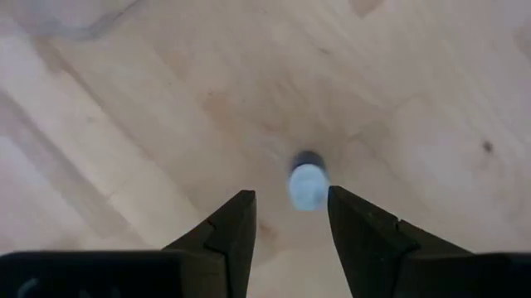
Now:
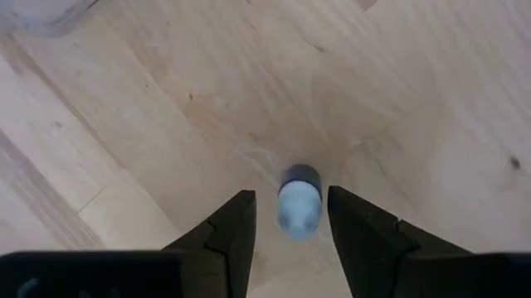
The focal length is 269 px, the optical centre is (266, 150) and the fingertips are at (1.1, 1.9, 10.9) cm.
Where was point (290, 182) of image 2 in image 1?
[301, 165]
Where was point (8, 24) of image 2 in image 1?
[46, 32]
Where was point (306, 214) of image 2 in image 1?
[315, 190]
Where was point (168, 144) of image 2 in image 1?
[189, 135]
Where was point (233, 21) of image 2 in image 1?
[248, 27]
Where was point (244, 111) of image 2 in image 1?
[258, 105]
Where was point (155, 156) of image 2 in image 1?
[178, 146]
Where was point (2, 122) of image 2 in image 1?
[37, 118]
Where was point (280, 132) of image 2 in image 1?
[289, 122]
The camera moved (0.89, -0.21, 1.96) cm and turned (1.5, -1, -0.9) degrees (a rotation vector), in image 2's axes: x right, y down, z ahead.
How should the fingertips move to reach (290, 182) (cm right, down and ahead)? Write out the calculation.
Match in image 1: (301, 165)
Lens distortion: small
With the camera's turn undone = (301, 165) rotated by (-1.5, 1, 0.9) degrees = (306, 173)
Shift in x = 306 - 290 = 16 px
Pixels from centre = 306 - 266 = 40 px
Depth = (focal length × move right - pixels from centre × move ahead) / shift = (269 × 0.89 - 40 × 1.96) / 16 = (239.41 - 78.4) / 16 = 161.01 / 16 = 10.1 cm
Right of the camera = (x - centre x) × depth / focal length = (290 - 266) × 10.1 / 269 = 0.9 cm
Down from the camera = (y - centre y) × depth / focal length = (182 - 150) × 10.1 / 269 = 1.2 cm
Offset = (right, down, depth) - fingertips = (0.9, 1.2, 10.1) - (1.1, 1.9, 10.9) = (-0.2, -0.7, -0.8) cm
Would closing now pinch that exact spot? yes
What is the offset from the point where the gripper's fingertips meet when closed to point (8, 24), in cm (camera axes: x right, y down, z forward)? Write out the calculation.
Match in image 1: (46, 32)
Lens distortion: small
With the camera's turn undone = (46, 32) rotated by (-1.5, 1, 0.9) degrees = (58, 39)
Shift in x = 58 - 8 = 50 px
Pixels from centre = 58 - 266 = -208 px
Depth = (focal length × move right - pixels from centre × move ahead) / shift = (269 × 0.89 - (-208) × 1.96) / 50 = (239.41 - (-407.68)) / 50 = 647.09 / 50 = 12.9 cm
Right of the camera = (x - centre x) × depth / focal length = (8 - 266) × 12.9 / 269 = -12.4 cm
Down from the camera = (y - centre y) × depth / focal length = (24 - 150) × 12.9 / 269 = -6.0 cm
Offset = (right, down, depth) - fingertips = (-12.4, -6.0, 12.9) - (1.1, 1.9, 10.9) = (-13.5, -7.9, 2.0) cm
Would closing now pinch that exact spot? no
